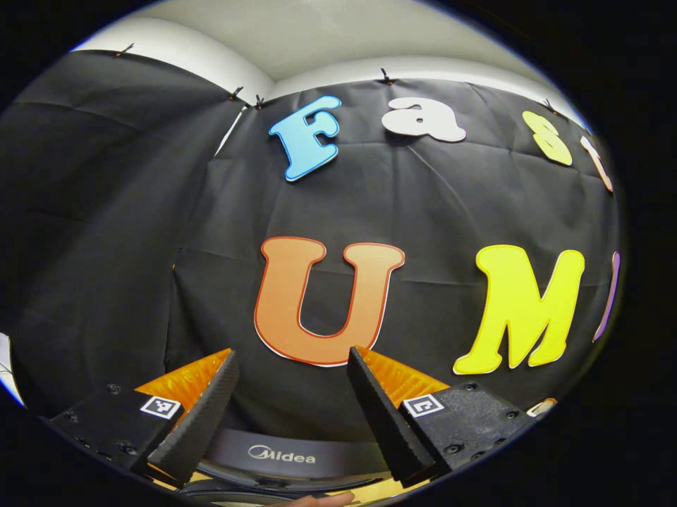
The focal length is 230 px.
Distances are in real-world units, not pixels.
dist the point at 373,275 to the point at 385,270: 2.5 centimetres
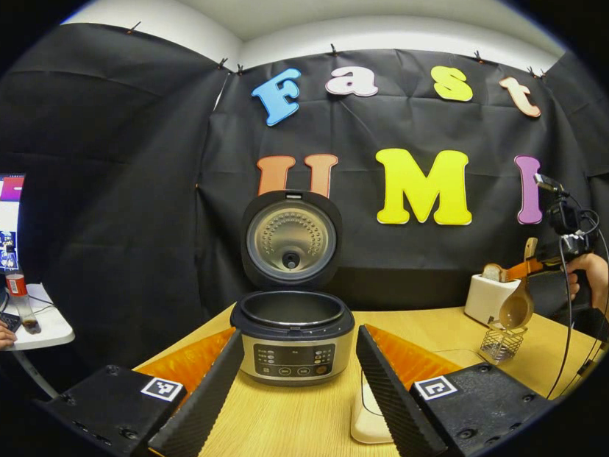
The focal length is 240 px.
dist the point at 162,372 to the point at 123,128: 92.8 centimetres
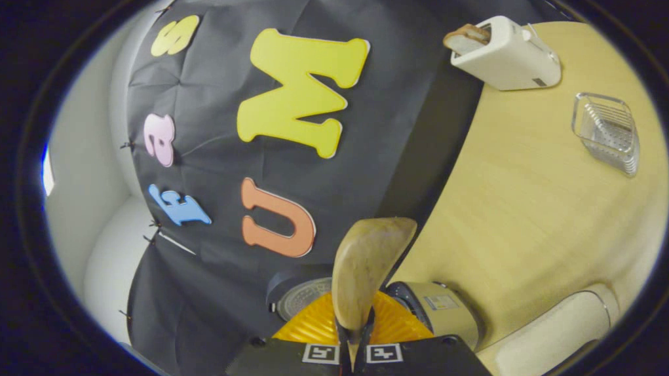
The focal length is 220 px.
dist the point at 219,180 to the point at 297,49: 52.1 centimetres
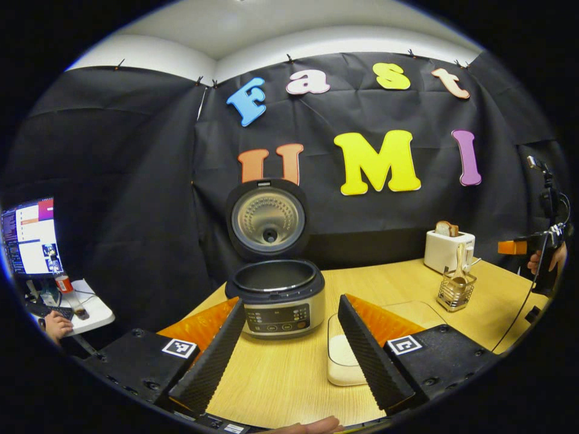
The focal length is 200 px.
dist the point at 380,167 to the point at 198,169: 82.6 centimetres
